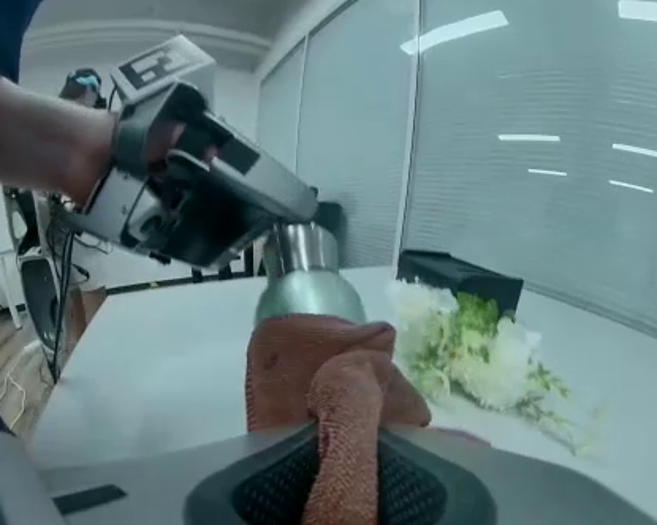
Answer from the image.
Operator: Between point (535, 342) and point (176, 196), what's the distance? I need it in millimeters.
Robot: 344 mm.
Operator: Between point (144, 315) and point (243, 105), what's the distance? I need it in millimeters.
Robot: 3057 mm.
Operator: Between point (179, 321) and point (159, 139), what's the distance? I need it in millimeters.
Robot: 266 mm.
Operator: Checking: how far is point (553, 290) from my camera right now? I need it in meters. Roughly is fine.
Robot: 0.56 m.
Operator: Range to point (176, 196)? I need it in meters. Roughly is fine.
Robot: 0.18 m.
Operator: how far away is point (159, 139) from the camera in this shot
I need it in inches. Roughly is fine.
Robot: 5 in.
